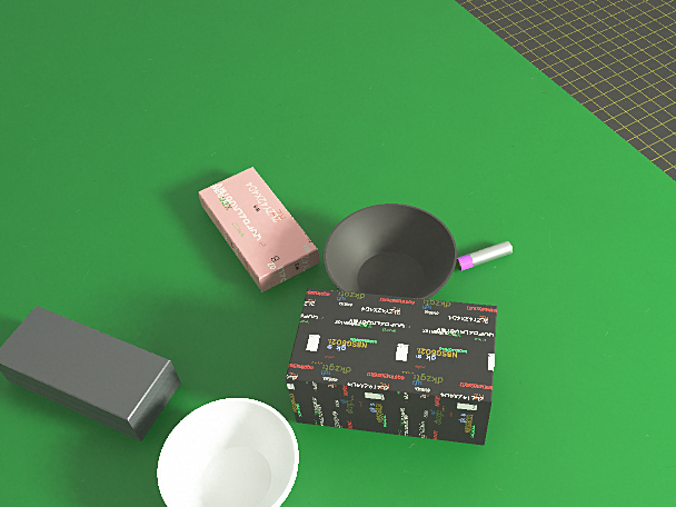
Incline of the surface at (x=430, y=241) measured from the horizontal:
53 degrees
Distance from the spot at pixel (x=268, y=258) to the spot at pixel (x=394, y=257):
9.6 cm
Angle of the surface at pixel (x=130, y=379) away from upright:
90 degrees
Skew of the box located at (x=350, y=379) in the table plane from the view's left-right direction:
10 degrees
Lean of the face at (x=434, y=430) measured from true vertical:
0 degrees
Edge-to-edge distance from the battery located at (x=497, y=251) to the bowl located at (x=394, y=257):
1.9 cm
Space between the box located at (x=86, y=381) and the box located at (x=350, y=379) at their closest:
8.8 cm
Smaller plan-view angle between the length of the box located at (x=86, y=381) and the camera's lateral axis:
26 degrees
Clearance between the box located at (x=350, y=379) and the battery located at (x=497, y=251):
7.0 cm
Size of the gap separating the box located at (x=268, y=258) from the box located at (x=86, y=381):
9.3 cm
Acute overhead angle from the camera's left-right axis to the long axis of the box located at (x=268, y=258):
59 degrees
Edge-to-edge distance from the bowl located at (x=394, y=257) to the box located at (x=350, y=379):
0.5 cm
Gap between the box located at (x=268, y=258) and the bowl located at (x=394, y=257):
2.0 cm
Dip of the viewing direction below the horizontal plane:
51 degrees
